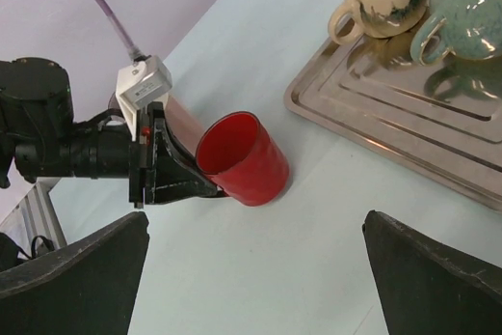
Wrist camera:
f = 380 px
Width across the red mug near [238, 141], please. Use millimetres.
77 mm
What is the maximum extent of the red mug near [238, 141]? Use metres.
0.116 m
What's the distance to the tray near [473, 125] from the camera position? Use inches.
15.1 in
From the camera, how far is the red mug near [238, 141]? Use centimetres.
47.7 cm
